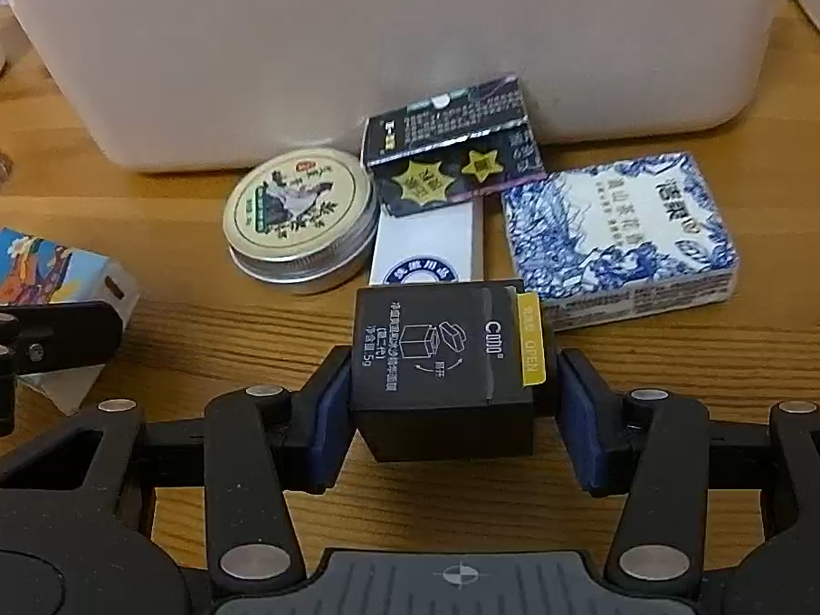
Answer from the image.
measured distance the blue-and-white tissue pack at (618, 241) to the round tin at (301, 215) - 10 cm
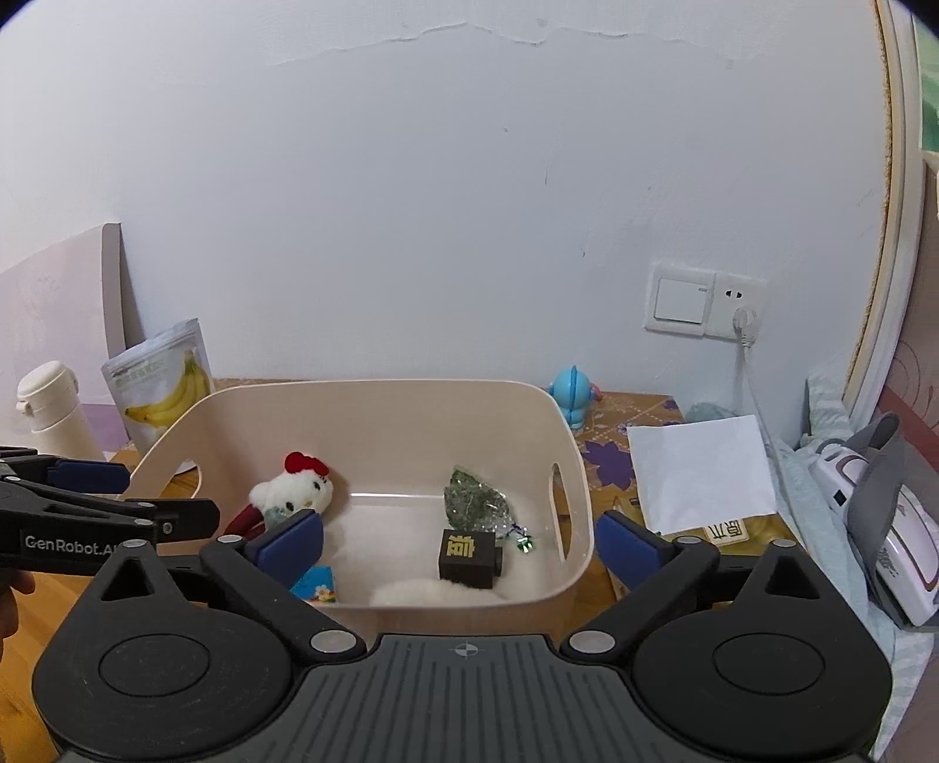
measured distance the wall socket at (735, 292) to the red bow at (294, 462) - 54 cm
